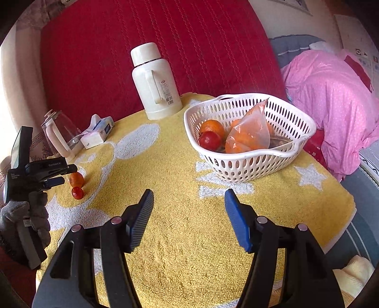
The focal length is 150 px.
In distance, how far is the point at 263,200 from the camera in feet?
0.489

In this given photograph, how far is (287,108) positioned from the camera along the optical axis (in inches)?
7.17

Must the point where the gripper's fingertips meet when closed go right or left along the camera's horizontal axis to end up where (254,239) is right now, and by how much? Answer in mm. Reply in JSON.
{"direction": "right", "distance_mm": 35}

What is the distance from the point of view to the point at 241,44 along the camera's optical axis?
72.2 centimetres

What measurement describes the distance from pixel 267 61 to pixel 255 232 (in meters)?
1.132

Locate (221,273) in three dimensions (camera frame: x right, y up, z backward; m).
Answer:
(0.031, -0.110, -0.099)

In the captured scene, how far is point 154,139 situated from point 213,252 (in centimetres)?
27.4

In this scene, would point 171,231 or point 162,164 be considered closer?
point 171,231

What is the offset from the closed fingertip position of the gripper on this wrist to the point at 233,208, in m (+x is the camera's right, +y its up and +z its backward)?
(0.030, 0.000, 0.037)

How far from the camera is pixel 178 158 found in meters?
0.258

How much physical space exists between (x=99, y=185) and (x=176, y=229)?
19.9cm

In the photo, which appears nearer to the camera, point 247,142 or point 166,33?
point 247,142

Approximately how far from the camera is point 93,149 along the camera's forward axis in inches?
16.22

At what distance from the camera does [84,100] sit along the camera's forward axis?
732 millimetres

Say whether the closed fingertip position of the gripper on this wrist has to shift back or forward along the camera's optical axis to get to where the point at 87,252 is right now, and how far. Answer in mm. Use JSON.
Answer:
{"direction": "back", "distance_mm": 79}

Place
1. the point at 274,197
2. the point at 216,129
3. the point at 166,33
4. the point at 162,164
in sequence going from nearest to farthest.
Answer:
the point at 274,197
the point at 216,129
the point at 162,164
the point at 166,33

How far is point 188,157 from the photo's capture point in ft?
0.825

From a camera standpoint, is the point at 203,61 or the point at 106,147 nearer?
the point at 106,147

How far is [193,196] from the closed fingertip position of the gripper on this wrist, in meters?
0.058

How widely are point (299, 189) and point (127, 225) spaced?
0.630 feet

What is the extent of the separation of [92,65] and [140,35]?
0.365 m

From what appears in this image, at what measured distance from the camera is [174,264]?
119 mm

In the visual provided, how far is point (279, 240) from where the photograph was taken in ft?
0.198

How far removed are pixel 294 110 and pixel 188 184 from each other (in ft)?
0.637

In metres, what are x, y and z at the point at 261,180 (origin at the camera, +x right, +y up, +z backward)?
(0.096, -0.033, -0.171)

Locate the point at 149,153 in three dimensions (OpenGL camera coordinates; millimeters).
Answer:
(-79, 4, -294)

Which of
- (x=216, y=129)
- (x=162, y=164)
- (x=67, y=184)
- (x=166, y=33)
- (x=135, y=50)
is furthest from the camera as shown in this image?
(x=166, y=33)
